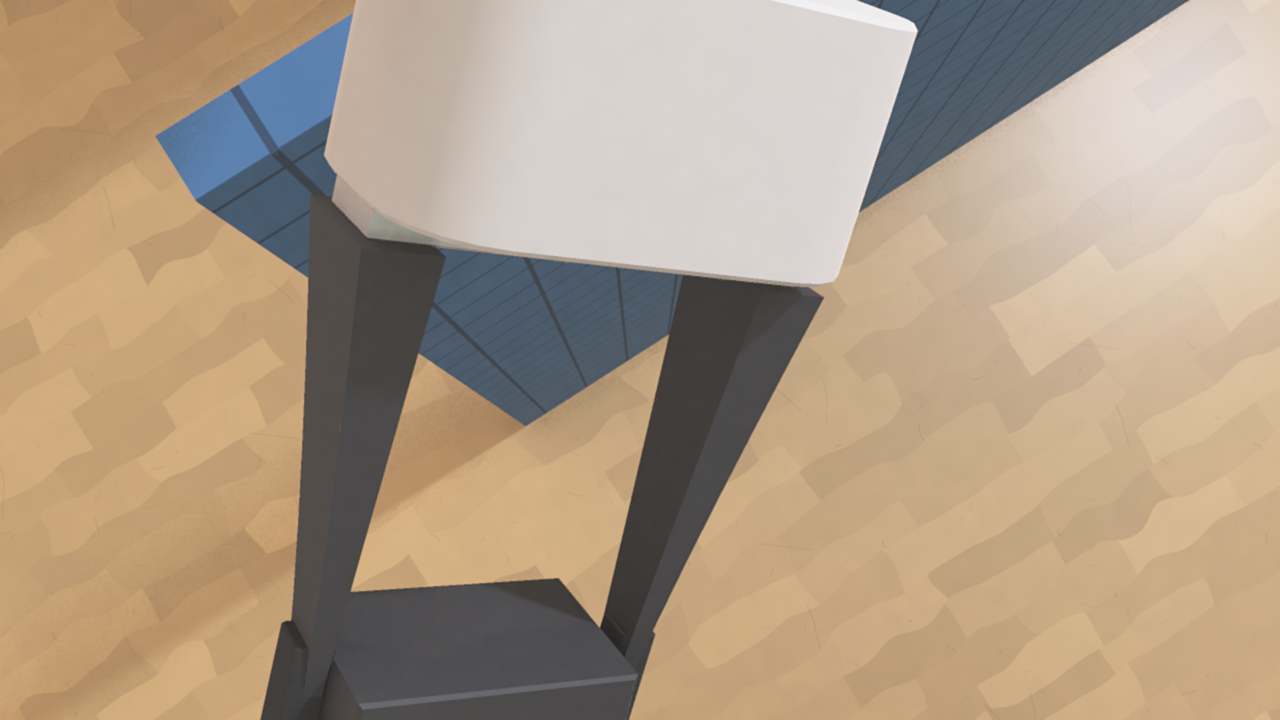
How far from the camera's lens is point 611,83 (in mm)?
246

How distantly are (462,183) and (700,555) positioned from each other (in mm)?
1209

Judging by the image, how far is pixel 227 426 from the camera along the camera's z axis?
1.444 metres

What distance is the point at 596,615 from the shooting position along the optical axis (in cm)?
142.6

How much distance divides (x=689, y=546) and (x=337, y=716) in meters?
0.082

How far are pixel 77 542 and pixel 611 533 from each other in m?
0.508

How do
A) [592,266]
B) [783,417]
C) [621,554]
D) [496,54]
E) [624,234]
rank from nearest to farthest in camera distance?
[496,54] < [624,234] < [621,554] < [592,266] < [783,417]

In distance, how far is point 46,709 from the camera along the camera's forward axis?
141.8 cm

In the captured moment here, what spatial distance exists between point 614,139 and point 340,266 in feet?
0.177

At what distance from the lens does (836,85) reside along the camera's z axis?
268 millimetres

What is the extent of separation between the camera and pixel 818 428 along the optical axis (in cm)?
144.3

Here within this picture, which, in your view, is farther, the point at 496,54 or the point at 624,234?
the point at 624,234

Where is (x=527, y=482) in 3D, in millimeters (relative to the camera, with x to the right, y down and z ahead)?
(-107, 117, 1438)

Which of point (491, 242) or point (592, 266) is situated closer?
point (491, 242)

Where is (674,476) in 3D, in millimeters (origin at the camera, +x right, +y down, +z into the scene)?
(7, 25, 321)

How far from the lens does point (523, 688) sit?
30.4 centimetres

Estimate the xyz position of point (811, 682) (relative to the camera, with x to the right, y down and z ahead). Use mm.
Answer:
(161, 303, 1420)

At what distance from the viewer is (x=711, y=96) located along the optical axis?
0.256 m

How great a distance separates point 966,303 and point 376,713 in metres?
1.228

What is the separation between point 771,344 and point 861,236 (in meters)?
1.175

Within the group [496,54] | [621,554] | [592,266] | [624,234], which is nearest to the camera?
[496,54]

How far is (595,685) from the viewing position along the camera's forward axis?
1.024 ft

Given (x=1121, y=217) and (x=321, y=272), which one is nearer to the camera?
(x=321, y=272)
